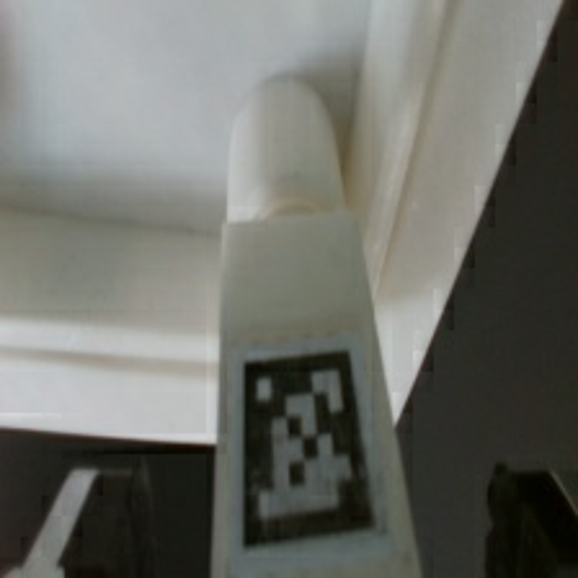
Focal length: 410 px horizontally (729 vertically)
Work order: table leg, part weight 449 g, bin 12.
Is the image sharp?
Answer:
No, it is somewhat blurry and shows compression artifacts.
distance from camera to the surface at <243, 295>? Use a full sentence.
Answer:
The estimated depth of the surface at <243, 295> from the camera is 7.7 cm.
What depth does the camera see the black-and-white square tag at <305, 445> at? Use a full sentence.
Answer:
Seen from the camera, the black-and-white square tag at <305, 445> lies at a depth of 6.6 cm.
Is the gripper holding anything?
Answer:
No, the dark jaws at the bottom edges look open, with the pale tagged bar between them but not clearly gripped.
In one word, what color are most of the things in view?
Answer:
White
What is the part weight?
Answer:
449 g
